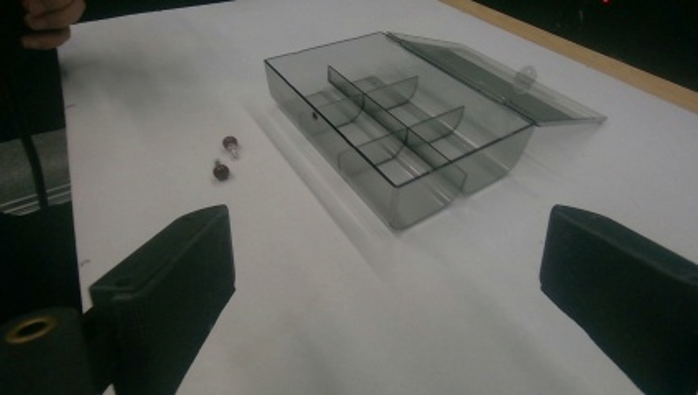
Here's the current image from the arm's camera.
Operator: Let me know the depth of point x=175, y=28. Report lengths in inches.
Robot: 17.8 inches
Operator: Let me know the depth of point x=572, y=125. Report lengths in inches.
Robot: 12.6 inches
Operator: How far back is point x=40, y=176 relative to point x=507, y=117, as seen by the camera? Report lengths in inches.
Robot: 11.2 inches
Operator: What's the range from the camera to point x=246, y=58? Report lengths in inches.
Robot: 15.7 inches
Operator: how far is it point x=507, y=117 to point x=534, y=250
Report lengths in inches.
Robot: 3.8 inches
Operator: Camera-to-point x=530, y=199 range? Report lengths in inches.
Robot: 10.0 inches
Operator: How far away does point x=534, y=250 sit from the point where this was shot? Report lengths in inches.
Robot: 8.8 inches
